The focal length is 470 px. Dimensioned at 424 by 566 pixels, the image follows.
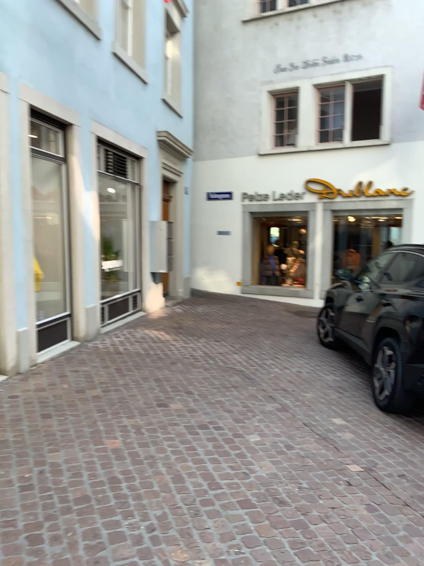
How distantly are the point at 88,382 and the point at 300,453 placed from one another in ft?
6.83

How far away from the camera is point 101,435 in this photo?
3.30 metres

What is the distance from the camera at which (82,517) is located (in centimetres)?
237

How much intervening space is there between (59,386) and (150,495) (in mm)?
1904

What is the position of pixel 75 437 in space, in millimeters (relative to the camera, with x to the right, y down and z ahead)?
(-947, 1074, 3232)

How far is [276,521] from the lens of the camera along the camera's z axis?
248 centimetres

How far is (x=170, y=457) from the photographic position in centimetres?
307

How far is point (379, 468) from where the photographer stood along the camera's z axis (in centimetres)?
322

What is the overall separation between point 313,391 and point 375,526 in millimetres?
2216

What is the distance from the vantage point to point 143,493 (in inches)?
104

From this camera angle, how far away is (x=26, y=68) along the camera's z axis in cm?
457

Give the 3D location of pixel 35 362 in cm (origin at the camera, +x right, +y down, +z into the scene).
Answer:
(-182, 83, 481)

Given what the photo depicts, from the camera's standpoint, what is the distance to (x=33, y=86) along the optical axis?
4.64 m

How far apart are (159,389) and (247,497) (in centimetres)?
185

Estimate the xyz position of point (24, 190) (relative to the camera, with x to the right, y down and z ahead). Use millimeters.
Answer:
(-1805, -872, 4500)

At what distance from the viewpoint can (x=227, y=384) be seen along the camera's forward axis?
4719 millimetres
